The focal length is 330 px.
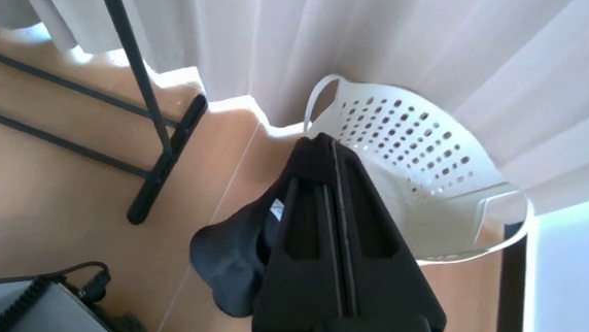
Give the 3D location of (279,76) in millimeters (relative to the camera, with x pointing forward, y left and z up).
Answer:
(819, 34, 216)

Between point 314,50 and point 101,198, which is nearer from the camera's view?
point 314,50

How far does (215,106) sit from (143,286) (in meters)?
0.532

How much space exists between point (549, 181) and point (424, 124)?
12.88 inches

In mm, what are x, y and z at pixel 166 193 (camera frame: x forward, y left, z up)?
(911, 342, -73)

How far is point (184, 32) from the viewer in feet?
2.984

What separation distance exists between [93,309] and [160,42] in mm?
678

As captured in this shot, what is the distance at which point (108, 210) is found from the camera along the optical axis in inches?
34.30

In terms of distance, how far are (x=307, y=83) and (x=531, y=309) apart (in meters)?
0.811

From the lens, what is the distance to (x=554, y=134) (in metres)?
0.667

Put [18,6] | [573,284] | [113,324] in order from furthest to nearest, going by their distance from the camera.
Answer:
[18,6], [573,284], [113,324]

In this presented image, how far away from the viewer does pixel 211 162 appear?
0.966 m

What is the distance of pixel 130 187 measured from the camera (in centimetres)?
90.3

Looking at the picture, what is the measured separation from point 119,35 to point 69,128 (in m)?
0.546

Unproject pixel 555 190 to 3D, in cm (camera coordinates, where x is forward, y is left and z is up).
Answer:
(79.6, -63.6, -5.9)

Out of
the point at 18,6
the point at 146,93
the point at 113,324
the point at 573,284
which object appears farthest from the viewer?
the point at 18,6

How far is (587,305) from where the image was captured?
2.331 feet

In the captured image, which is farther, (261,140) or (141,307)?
(261,140)

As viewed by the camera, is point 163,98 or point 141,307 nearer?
point 141,307

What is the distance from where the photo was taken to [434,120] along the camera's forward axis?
2.581ft

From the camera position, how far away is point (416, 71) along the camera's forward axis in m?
0.696

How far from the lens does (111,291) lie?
0.803m

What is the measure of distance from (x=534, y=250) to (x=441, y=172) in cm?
36.3
